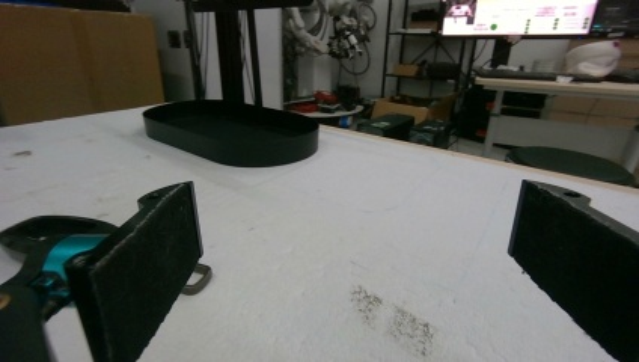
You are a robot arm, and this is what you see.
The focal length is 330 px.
<question>Of the two, the empty black oval tray at (229, 131) and point (163, 46), which is closest to the camera? Reply in plain English.</question>
<answer>The empty black oval tray at (229, 131) is closer to the camera.</answer>
<question>Let me know the depth of point (312, 89). Report lengths in centimetres. Reply in plain English.</question>
<answer>It's about 322.4 cm away.</answer>
<question>the depth at point (101, 180) (centimetres)? Reply in plain English.</question>
<answer>Roughly 33.5 cm.</answer>
<question>Which is at a greater distance from the camera, point (326, 341) or point (559, 180)? Reply in plain English.</question>
<answer>Point (559, 180), by depth.</answer>
